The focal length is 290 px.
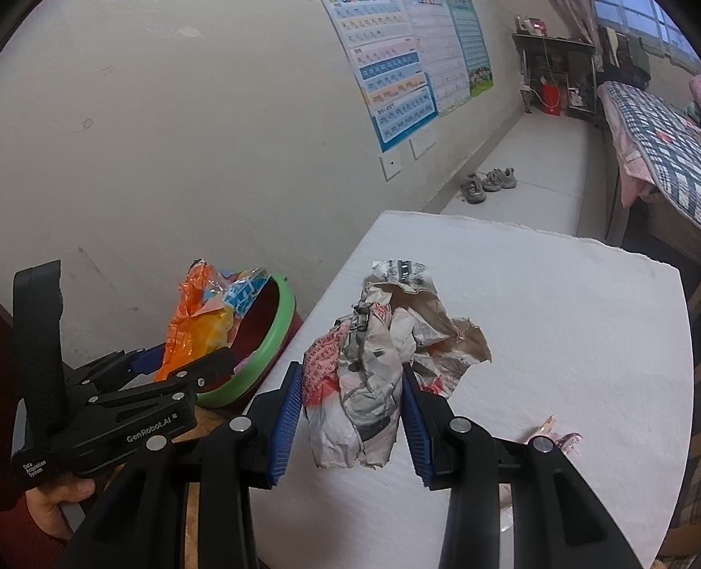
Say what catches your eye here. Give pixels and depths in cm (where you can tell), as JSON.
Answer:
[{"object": "snack bag", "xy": [195, 322], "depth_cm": 17.2}, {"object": "pink wrapper", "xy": [561, 438], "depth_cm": 17.9}, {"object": "white table", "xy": [557, 313], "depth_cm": 26.6}, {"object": "small crumpled paper", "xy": [399, 266], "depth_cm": 35.1}, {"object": "bin", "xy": [273, 345], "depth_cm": 33.4}, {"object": "bed", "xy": [664, 141]}]

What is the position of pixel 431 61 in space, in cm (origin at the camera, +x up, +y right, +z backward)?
(87.1, 31.2, -82.5)

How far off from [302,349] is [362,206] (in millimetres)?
595

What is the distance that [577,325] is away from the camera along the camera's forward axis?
0.246m

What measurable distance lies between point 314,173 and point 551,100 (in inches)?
90.82

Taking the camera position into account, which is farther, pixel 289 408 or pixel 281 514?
pixel 281 514

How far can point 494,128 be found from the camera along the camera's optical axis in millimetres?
1380

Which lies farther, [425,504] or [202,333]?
[425,504]

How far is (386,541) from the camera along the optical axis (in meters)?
0.177

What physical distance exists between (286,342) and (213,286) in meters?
0.196

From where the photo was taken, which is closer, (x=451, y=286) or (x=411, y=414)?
(x=411, y=414)

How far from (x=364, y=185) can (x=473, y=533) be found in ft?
2.818

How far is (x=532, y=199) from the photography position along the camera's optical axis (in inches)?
40.73

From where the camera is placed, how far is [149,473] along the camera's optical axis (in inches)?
1.82

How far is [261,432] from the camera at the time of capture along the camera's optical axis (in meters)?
0.072

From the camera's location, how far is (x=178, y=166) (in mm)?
449

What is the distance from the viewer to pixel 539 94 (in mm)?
1585

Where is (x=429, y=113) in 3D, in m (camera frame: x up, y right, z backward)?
(0.660, 0.301, -0.924)
